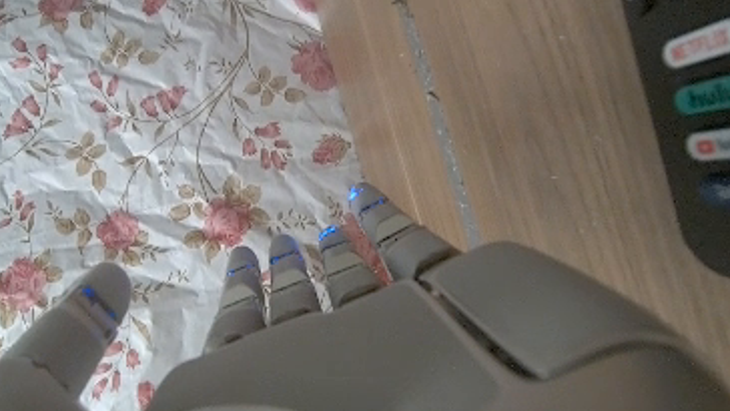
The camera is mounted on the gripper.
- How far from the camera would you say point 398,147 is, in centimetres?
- 38.3 cm
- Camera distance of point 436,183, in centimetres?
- 32.5 cm
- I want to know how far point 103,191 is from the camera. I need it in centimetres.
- 47.0 cm
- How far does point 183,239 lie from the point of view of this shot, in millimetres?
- 474 mm
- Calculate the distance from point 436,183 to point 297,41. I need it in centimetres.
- 30.3 cm
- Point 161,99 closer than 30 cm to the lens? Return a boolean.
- false
